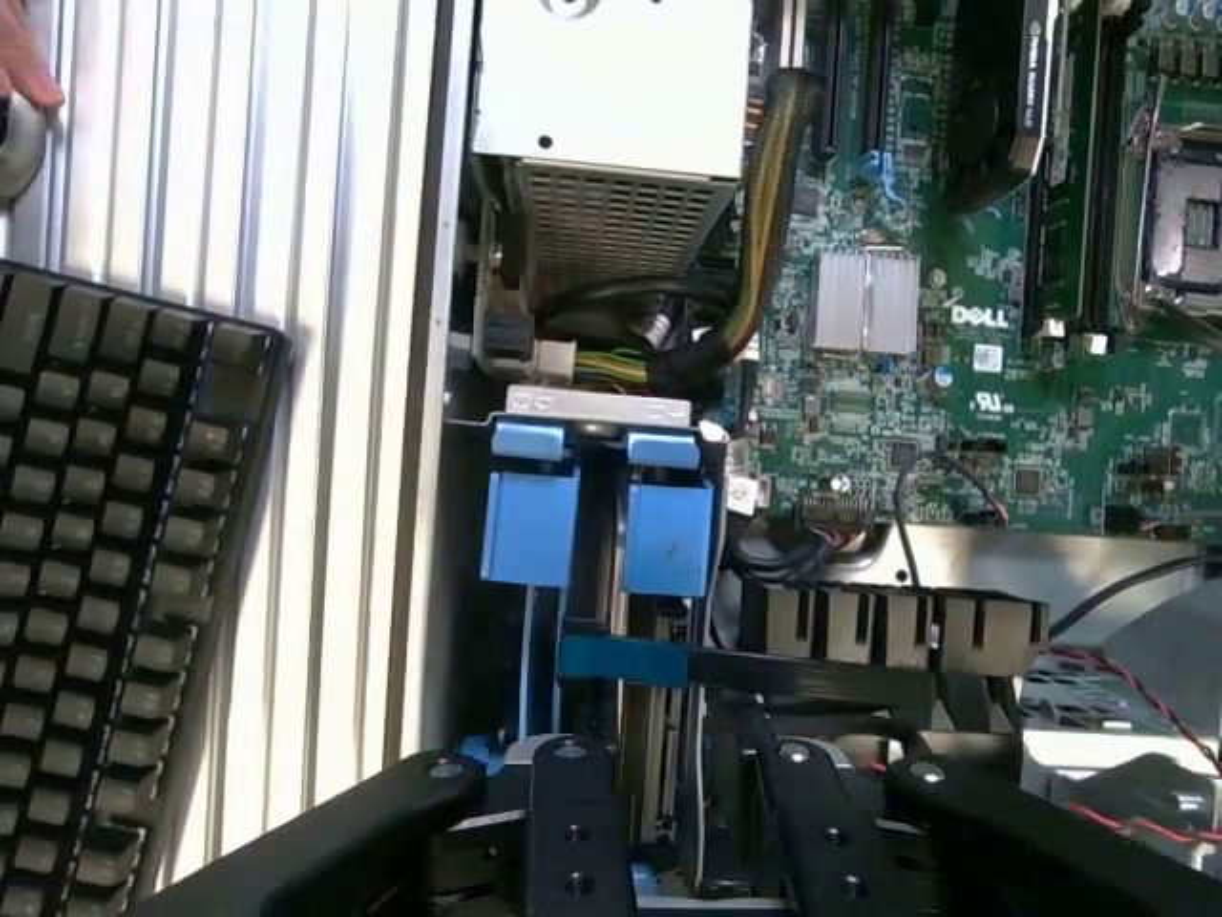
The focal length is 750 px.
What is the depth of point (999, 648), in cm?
25.4
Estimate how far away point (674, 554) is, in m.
0.183
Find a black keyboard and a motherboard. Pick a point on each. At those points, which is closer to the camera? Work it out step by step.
Black keyboard: pixel (138, 402), depth ~ 29.6 cm
Motherboard: pixel (1028, 335), depth ~ 32.8 cm
Compare the depths: 29.6 < 32.8
Closer: black keyboard
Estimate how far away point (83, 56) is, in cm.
32.7
